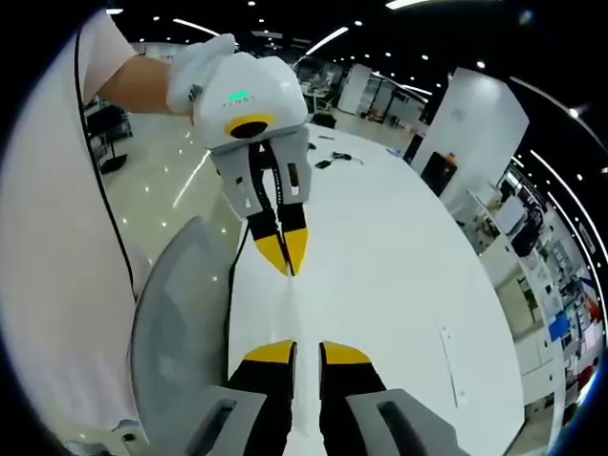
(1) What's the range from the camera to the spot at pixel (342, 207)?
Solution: 745 mm
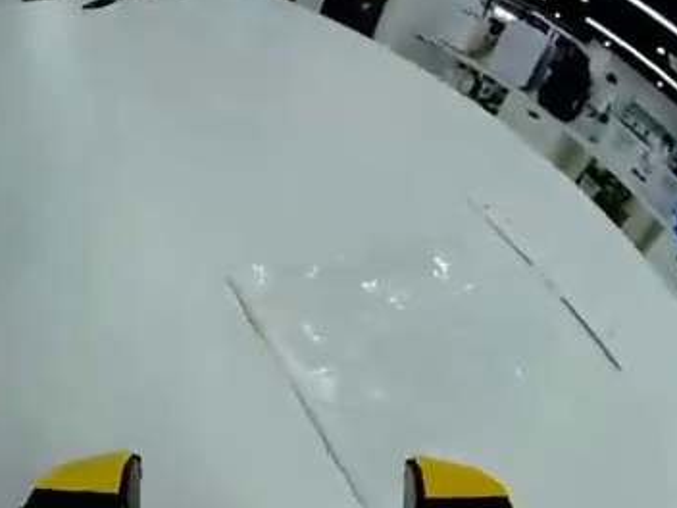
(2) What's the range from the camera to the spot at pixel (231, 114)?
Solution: 440 mm
